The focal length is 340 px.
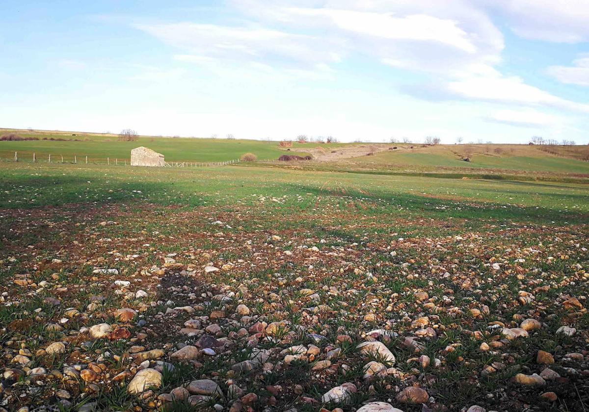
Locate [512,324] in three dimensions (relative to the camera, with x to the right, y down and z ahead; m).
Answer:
(2.92, 1.59, 4.60)

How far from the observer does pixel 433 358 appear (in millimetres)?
3797

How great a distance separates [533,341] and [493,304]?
121 cm

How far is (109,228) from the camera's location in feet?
32.4

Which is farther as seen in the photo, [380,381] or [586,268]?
[586,268]

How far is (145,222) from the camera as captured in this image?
36.5 feet

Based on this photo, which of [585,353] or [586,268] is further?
[586,268]

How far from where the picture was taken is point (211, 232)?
10.2m

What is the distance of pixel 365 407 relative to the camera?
9.64ft

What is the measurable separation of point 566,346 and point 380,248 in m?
5.13

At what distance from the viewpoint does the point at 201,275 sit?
646cm

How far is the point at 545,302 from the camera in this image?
206 inches

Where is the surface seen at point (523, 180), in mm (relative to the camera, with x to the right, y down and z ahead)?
(45158, -5082, 67812)

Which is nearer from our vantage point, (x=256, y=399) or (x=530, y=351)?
(x=256, y=399)

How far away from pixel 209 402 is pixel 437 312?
11.4ft

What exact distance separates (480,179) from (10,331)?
7268 centimetres

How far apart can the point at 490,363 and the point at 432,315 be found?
130 cm

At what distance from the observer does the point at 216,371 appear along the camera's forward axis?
138 inches

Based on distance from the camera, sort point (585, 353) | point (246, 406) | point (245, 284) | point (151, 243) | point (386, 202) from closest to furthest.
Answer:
point (246, 406), point (585, 353), point (245, 284), point (151, 243), point (386, 202)

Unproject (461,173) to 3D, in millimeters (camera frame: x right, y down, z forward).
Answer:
(37609, -7345, 77375)

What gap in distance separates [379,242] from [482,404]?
6.75m

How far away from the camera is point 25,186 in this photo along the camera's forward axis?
18.8 m

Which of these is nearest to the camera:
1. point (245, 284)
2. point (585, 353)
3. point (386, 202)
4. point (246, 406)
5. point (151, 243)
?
point (246, 406)
